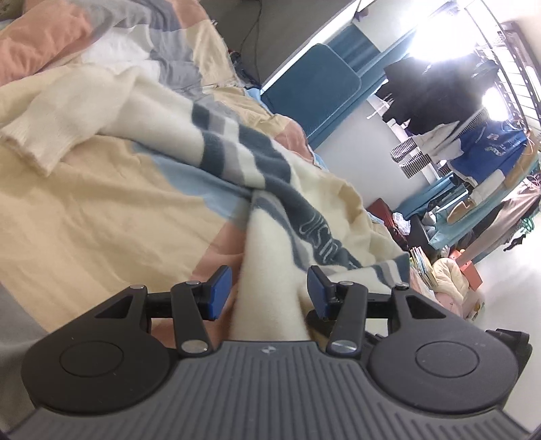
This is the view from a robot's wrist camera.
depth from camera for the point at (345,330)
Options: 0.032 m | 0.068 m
0.068 m

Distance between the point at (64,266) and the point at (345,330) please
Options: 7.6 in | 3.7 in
7.6 in

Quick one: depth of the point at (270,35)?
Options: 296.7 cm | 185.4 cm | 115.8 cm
115.8 cm

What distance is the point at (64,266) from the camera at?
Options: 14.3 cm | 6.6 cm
14.3 cm

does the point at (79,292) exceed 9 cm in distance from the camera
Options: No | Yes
Yes

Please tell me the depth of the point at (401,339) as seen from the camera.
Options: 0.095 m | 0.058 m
0.058 m

